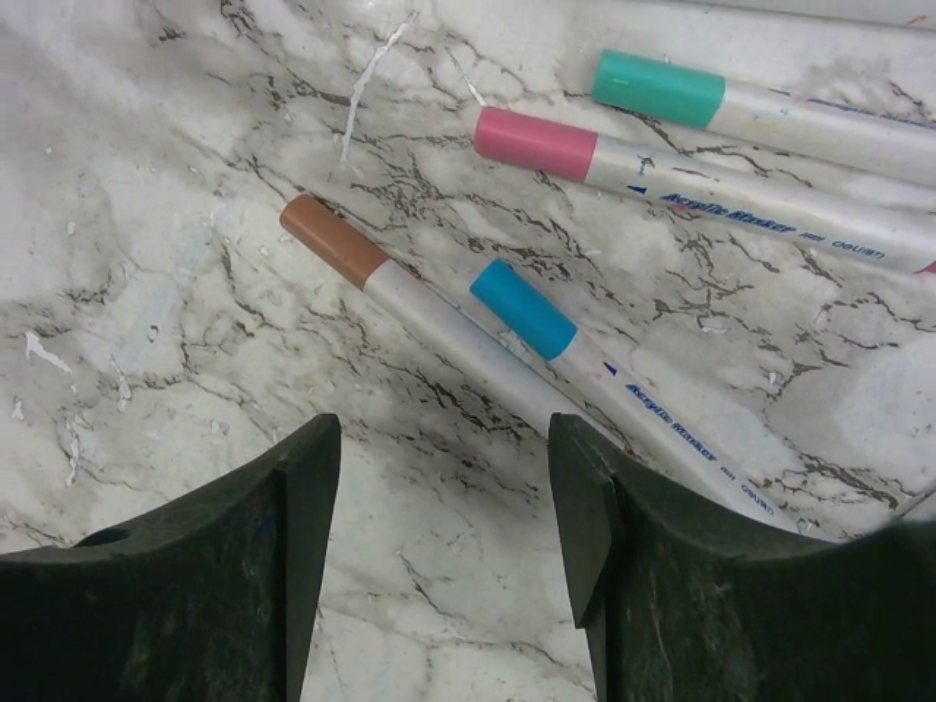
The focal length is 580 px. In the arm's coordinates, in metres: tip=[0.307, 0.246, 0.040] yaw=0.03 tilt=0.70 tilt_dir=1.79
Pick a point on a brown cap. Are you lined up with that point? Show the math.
Brown cap: at (332, 240)
Spot straight below the gripper: (459, 397)
Error right in the picture ≈ -0.035 m
Error up in the picture ≈ 0.047 m
Picture right, in the arm's axes = (cos(yaw), sin(yaw)) = (cos(0.03), sin(0.03)) = (1.000, 0.030)
Picture up, in the arm's axes = (-sin(yaw), cos(yaw)) = (-0.030, 1.000)
Move = error right × picture right + error up × picture up = -0.035 × (1.000, 0.030) + 0.047 × (-0.030, 1.000) = (-0.036, 0.046) m
Goal = tip + move = (0.307, 0.246) + (-0.036, 0.046) = (0.271, 0.292) m
Distance to move = √((-0.036)² + 0.046²) = 0.058 m
Lined up (within 0.02 m)? 0.058 ≥ 0.02, so no
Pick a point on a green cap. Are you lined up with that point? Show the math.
Green cap: at (658, 88)
Spot straight below the gripper: (459, 397)
Error right in the picture ≈ 0.051 m
Error up in the picture ≈ 0.082 m
Picture right, in the arm's axes = (cos(yaw), sin(yaw)) = (cos(0.03), sin(0.03)) = (1.000, 0.030)
Picture up, in the arm's axes = (-sin(yaw), cos(yaw)) = (-0.030, 1.000)
Move = error right × picture right + error up × picture up = 0.051 × (1.000, 0.030) + 0.082 × (-0.030, 1.000) = (0.049, 0.084) m
Goal = tip + move = (0.307, 0.246) + (0.049, 0.084) = (0.356, 0.330) m
Distance to move = √(0.049² + 0.084²) = 0.097 m
Lined up (within 0.02 m)? 0.097 ≥ 0.02, so no
